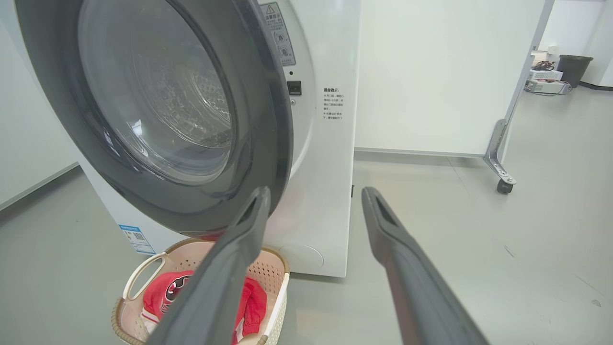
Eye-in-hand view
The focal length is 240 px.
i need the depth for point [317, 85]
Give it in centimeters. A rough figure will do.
That's 31 centimeters.

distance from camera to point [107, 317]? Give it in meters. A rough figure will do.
It's about 0.49 meters away.

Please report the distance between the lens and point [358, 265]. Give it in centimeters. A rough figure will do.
58 centimeters.

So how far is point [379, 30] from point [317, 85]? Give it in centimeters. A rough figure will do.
Roughly 59 centimeters in a straight line.

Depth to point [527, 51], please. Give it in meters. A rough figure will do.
Roughly 0.69 meters.

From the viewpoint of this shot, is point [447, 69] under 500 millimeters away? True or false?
False.

